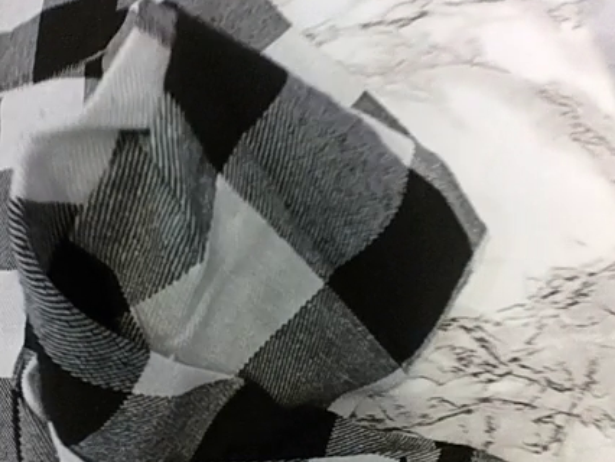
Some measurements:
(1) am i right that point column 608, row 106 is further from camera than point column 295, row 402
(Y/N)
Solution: Y.
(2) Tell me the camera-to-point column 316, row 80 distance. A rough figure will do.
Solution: 7 inches.
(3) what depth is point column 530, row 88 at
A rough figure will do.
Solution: 7 inches.
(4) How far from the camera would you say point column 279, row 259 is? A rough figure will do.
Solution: 6 inches.
